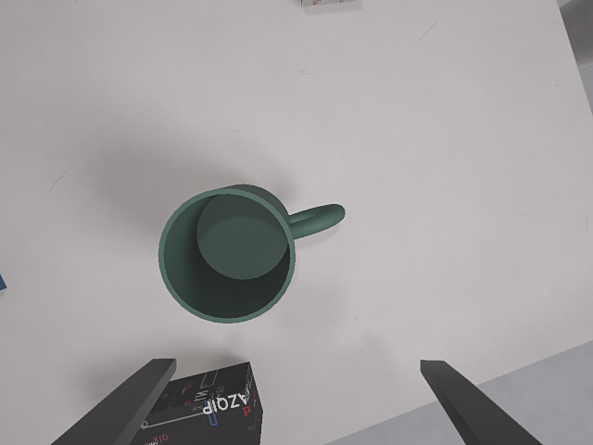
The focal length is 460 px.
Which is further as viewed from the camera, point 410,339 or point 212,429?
point 410,339

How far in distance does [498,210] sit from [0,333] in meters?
0.402

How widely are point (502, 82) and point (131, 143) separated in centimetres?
28.6

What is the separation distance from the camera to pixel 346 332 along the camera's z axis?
365 mm

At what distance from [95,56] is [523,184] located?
33.9 centimetres

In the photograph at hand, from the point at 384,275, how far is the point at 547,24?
22.5cm

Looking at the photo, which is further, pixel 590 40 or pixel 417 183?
pixel 590 40

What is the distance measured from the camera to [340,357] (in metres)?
0.368

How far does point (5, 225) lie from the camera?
35.0 centimetres

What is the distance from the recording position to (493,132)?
0.351 m

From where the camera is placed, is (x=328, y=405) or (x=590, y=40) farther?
(x=590, y=40)

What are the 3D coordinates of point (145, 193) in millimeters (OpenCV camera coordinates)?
(-115, -22, 350)

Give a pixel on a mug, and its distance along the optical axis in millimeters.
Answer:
(234,250), 352 millimeters

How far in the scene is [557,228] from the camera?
36.1 cm

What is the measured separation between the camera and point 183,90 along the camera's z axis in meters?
0.342

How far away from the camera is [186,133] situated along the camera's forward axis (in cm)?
34.6

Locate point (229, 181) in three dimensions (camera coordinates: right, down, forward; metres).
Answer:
(-0.052, -0.032, 0.350)

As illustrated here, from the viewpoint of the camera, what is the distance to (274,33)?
340 millimetres

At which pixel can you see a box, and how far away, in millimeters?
(206, 411), 319 millimeters
